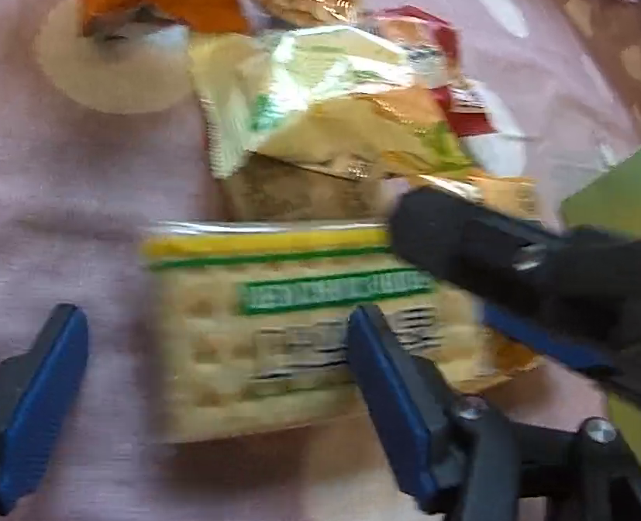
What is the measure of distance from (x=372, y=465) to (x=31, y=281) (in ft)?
0.38

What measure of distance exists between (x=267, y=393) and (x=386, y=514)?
2.64 inches

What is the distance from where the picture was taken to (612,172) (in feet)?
0.77

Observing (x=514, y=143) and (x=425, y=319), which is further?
(x=514, y=143)

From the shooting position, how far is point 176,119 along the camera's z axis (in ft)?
0.49

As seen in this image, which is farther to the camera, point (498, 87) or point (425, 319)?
point (498, 87)

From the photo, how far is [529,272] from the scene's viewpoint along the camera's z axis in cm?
8.1

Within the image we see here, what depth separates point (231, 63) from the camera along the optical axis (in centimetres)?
15.3

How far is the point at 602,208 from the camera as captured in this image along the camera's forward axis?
24.2 centimetres

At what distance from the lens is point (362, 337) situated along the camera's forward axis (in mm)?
111

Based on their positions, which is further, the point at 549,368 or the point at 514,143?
the point at 514,143

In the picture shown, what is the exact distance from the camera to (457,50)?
0.23 meters

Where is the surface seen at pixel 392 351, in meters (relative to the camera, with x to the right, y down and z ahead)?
(0.016, 0.020, 0.102)

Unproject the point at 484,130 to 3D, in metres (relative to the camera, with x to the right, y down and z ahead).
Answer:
(0.087, -0.063, 0.229)

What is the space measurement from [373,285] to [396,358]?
1.38 inches

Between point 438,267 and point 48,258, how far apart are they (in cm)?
9.9

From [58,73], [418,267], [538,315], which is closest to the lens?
[538,315]

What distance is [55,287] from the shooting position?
0.368ft

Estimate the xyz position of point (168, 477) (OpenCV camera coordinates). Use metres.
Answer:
(-0.037, 0.058, 0.112)

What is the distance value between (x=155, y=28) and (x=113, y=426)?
12.7 cm

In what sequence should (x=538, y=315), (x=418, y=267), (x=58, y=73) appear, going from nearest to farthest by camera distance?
(x=538, y=315) < (x=418, y=267) < (x=58, y=73)

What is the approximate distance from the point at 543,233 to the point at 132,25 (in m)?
0.13

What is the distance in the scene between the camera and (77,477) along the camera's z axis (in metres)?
0.10
